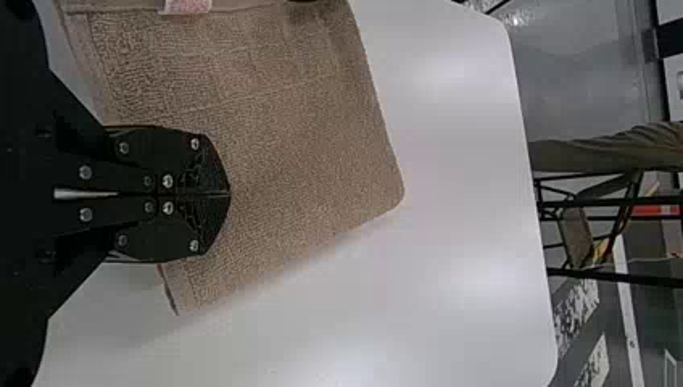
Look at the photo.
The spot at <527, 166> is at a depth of 23 inches.
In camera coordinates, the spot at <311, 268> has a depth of 11 inches.
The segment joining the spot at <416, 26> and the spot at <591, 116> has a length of 177 inches.
